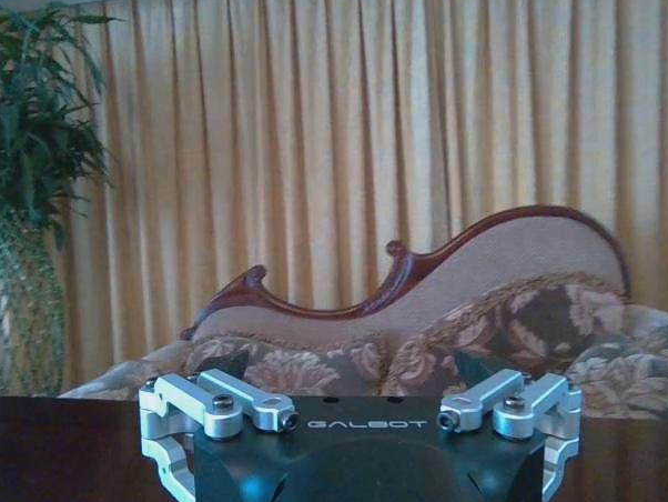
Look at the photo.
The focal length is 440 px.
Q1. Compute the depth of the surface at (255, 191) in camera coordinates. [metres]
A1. 2.29m

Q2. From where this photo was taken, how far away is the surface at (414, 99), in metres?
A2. 2.09m

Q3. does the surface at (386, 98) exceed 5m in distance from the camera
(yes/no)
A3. no

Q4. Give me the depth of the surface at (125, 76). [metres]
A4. 2.38m

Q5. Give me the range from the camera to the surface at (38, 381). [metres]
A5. 1.93m

